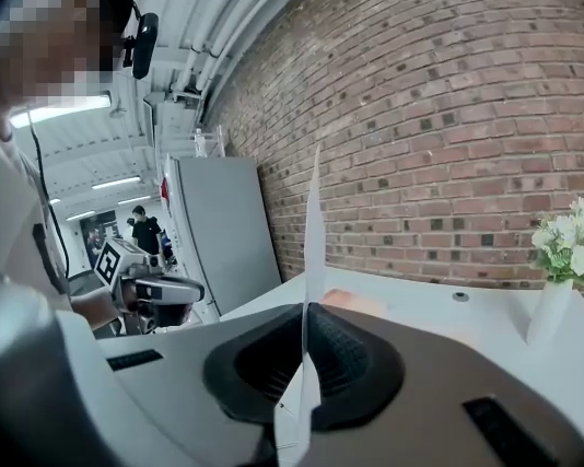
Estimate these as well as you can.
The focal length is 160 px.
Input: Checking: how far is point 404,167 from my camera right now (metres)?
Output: 0.492 m
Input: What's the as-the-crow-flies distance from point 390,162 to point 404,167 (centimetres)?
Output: 5.5 cm
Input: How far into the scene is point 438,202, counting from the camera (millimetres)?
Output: 437 mm
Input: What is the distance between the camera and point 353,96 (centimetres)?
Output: 53.5 cm
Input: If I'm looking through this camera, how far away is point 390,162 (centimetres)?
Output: 52.2 cm
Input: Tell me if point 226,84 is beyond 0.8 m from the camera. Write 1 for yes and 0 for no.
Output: 1
